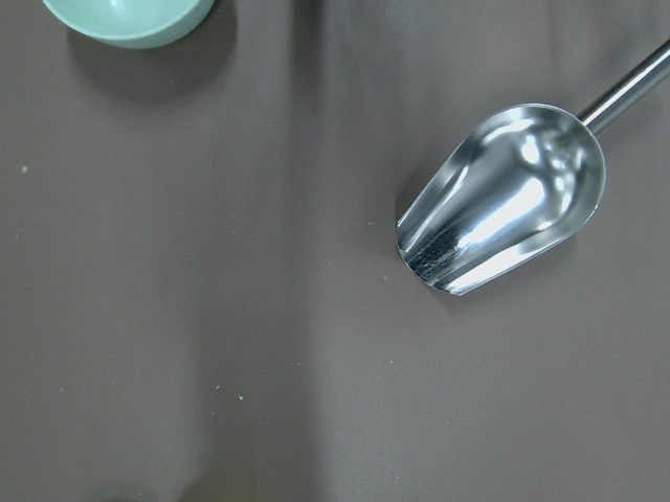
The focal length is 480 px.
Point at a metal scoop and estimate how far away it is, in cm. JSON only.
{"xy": [521, 183], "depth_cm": 34.1}
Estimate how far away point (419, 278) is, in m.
0.365
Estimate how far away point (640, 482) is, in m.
0.353
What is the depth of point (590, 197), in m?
0.326
